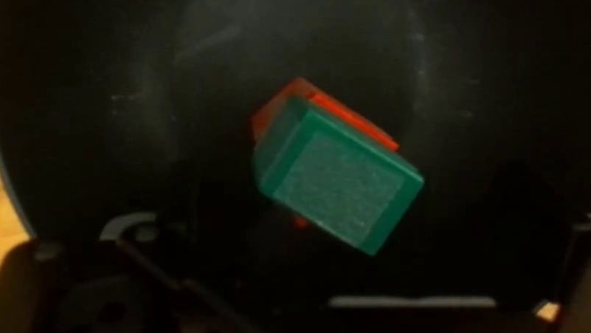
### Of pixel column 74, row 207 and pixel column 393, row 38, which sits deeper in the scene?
pixel column 393, row 38

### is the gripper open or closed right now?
it looks open, with its dark parts spread apart at the bottom corners.

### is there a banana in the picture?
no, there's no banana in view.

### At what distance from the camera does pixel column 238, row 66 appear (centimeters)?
19.2

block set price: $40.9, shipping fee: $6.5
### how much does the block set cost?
the block set costs $40.9.

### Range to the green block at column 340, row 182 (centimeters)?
13.8

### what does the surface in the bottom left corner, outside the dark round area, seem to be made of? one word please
wood

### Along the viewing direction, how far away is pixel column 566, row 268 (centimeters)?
13.2

